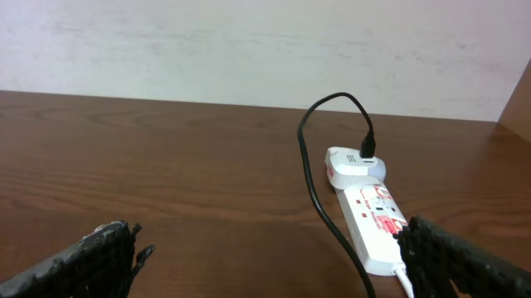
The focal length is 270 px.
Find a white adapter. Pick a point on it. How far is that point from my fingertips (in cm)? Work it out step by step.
Where the fingertips would meet: pixel (262, 246), depth ≈ 9.5 cm
White adapter: pixel (375, 218), depth ≈ 30.9 cm
Forward = object depth - fingertip depth = 30.9 - 9.5 = 21.4 cm
Right of the fingertips ≈ 13.0 cm
Down from the fingertips ≈ 4.7 cm
Total distance = sqrt(forward^2 + right^2 + down^2) = sqrt(21.4^2 + 13.0^2 + 4.7^2) = 25.5 cm
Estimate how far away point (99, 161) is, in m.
0.411
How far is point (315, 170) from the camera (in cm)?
42.4
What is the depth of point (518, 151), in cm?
52.9
